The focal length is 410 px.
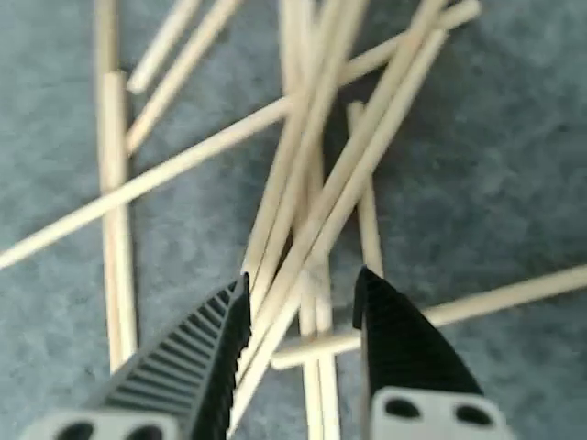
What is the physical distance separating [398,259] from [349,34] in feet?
0.290

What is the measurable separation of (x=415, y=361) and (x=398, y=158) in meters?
0.087

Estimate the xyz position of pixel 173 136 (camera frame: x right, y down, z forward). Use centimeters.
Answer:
(-5.5, -3.9, 19.2)

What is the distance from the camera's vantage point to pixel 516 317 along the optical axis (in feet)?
0.466

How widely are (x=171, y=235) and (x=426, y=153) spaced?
11.8 cm

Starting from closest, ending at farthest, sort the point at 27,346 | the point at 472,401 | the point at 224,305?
the point at 472,401
the point at 224,305
the point at 27,346

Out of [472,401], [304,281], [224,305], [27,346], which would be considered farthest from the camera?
[27,346]

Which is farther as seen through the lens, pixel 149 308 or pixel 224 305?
pixel 149 308

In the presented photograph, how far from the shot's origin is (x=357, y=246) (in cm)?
16.3

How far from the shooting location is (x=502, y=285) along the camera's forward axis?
144mm

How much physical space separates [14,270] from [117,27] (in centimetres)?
14.3

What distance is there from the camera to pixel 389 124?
0.153 m

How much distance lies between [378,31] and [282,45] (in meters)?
0.039

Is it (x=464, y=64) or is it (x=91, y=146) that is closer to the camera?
(x=464, y=64)

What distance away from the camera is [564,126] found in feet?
0.449

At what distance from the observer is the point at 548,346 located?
139 mm

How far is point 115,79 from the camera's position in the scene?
19.8 centimetres

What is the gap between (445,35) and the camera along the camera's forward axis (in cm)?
14.9

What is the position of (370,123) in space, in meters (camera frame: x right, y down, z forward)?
(0.029, -0.037, 0.156)

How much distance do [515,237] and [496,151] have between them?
0.100ft

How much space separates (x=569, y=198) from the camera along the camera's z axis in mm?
137

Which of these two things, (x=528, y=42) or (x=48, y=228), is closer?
(x=528, y=42)

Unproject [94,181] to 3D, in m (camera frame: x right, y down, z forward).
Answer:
(-0.099, -0.020, 0.209)
